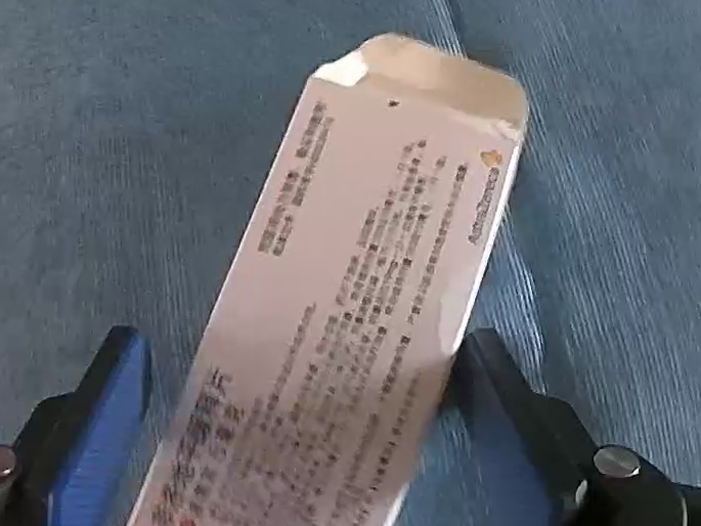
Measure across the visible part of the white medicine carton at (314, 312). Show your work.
True size ≈ 4.4 cm
Endpoints: (226, 277), (451, 367)
Apparent size = sqrt((451 - 226)^2 + (367 - 277)^2) = 242 px
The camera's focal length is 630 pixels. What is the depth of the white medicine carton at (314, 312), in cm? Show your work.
Depth = focal length * true size / apparent size = 630 * 4.4 / 242 = 11.5 cm
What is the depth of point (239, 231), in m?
0.138
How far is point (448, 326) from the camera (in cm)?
10.8
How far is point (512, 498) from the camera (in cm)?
8.0
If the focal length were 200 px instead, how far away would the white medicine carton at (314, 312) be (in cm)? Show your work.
Depth = focal length * true size / apparent size = 200 * 4.4 / 242 = 3.6 cm
